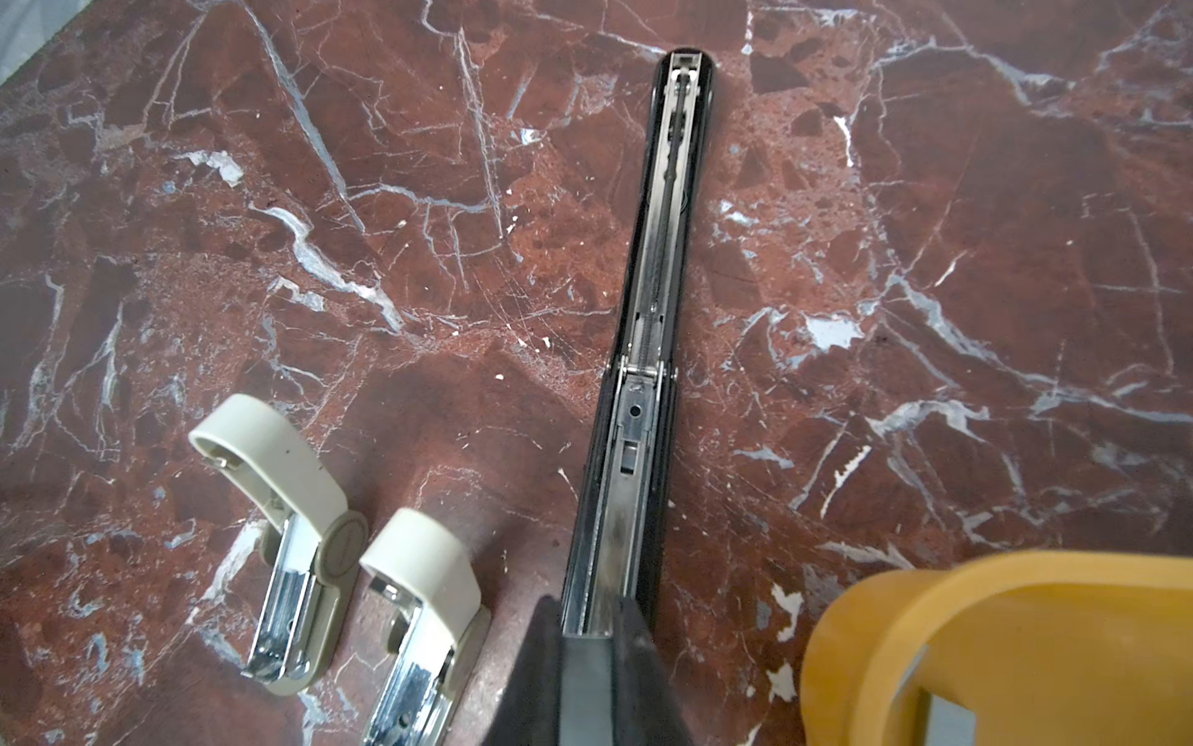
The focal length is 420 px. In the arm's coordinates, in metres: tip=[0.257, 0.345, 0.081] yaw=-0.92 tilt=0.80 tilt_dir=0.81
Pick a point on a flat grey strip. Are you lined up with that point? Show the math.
Flat grey strip: at (585, 678)
Spot straight below the gripper: (598, 587)
Gap right in the image ~ 0.004 m
Gap up in the image ~ -0.008 m
Image right, in the arm's axes = (cos(yaw), sin(yaw)) = (cos(-0.92), sin(-0.92)) = (0.606, -0.796)
Image up, in the arm's axes = (-sin(yaw), cos(yaw)) = (0.796, 0.606)
Move = gap right * image right + gap up * image up = 0.004 * (0.606, -0.796) + (-0.008) * (0.796, 0.606) = (-0.004, -0.008) m
Goal = tip + move = (0.257, 0.345) + (-0.004, -0.008) = (0.253, 0.337) m
Distance to move = sqrt((-0.004)**2 + (-0.008)**2) = 0.009 m
Lined up (within 0.02 m)? 0.009 < 0.02, so yes
